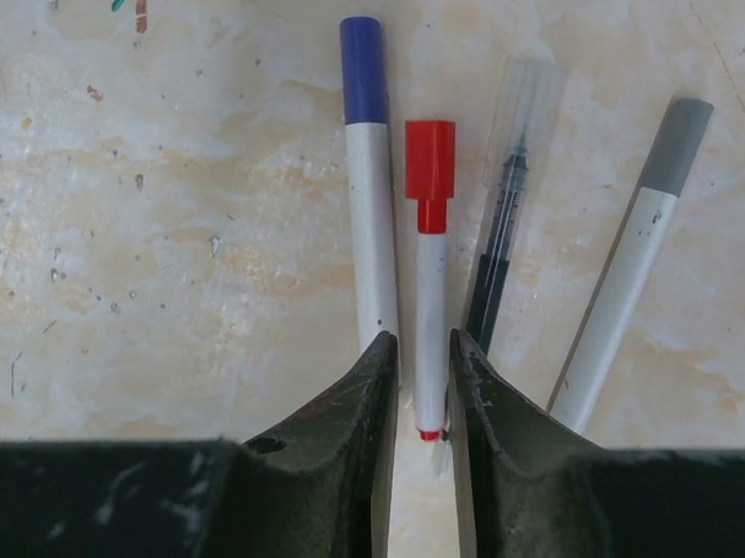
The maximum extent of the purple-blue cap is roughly 3 cm.
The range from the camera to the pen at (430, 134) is 15 cm.
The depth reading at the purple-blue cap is 16 cm.
